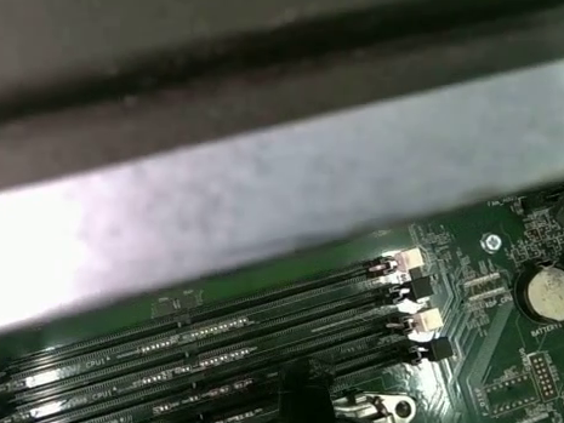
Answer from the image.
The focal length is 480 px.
I need to know: is pixel [528, 396] over 0.11 metres from the camera?
Answer:
yes
How far into the scene is pixel [473, 217], counting from the camera in m? Round it. Use a full sentence.
Answer:
Along the camera's viewing axis, pixel [473, 217] is 0.19 metres out.
Guess how far pixel [296, 344] is from the lens. Measure in m. Round it. Use a full sentence.
Answer:
The image puts pixel [296, 344] at a depth of 0.17 metres.
How far off is pixel [226, 349] from whoever took this picture in m? Round it. Use a full sentence.
Answer:
The camera sees pixel [226, 349] at a depth of 0.17 metres.
i need the depth for pixel [288, 310]
Measure in m. Round it. Use a full sentence.
Answer:
From where the picture was taken, pixel [288, 310] is about 0.17 metres away.
Report the depth value at pixel [517, 373]. Measure in m. Round it. Use a full sentence.
Answer:
The distance between the lens and pixel [517, 373] is 0.18 metres.
Depth estimate for pixel [189, 376], please. Measure in m. Round it. Use a full sentence.
Answer:
Looking through the camera, pixel [189, 376] is about 0.16 metres away.
